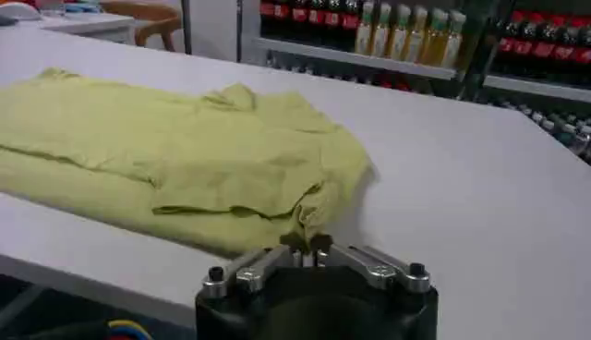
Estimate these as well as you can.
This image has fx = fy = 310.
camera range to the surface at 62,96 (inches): 17
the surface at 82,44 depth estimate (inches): 27
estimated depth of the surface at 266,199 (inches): 11
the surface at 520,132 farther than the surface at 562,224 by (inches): 8
